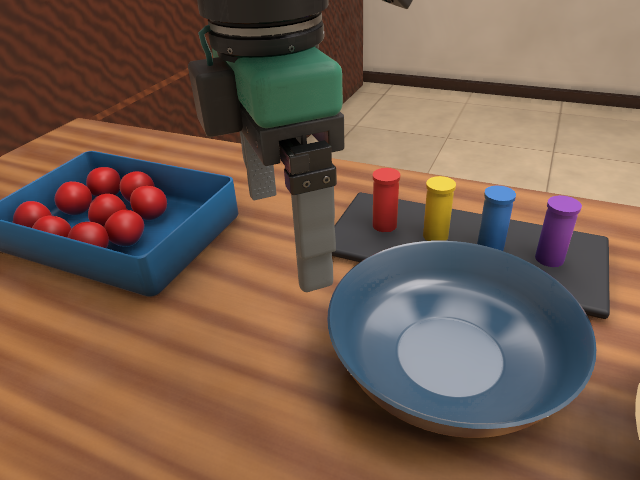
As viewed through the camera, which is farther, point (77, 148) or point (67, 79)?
point (67, 79)

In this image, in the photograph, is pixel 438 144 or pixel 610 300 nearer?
pixel 610 300

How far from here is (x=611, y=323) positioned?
17.04 inches

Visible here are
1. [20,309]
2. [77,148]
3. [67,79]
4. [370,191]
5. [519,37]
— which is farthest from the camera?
[519,37]

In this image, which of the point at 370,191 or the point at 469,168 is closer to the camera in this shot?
the point at 370,191

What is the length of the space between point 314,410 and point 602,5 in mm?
2979

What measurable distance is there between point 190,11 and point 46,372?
1499 mm

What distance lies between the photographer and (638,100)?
108.22 inches

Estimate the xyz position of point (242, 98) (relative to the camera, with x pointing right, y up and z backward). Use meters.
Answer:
(-0.041, 0.075, -0.272)

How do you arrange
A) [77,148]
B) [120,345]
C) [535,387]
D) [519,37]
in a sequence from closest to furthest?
[535,387] → [120,345] → [77,148] → [519,37]

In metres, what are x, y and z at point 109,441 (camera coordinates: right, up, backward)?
(-0.150, -0.143, -0.363)

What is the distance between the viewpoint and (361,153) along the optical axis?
8.176ft

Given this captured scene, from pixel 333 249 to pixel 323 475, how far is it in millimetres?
155

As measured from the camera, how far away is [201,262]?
0.53 m

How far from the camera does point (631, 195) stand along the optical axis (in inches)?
81.60

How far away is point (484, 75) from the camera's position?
3.04 meters

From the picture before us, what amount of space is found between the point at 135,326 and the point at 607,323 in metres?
0.41

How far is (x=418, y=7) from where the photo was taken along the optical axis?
9.779 ft

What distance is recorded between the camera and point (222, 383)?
0.40 m

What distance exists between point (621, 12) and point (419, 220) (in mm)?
2741

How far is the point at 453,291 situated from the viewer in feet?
1.48

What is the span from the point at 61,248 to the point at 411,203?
36.9 cm

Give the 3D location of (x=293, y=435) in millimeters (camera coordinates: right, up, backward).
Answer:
(-19, -138, -360)
